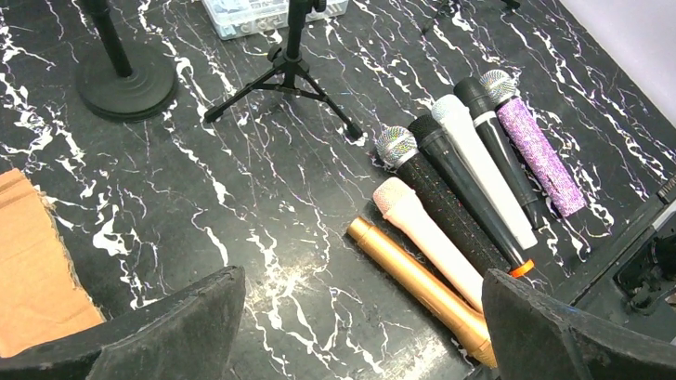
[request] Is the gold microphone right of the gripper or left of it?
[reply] I'd say right.
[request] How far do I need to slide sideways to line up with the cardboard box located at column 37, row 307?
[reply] It's 218 millimeters left.
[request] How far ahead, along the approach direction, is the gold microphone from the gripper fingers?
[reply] Around 127 millimeters to go.
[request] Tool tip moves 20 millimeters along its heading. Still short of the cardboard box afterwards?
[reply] Yes
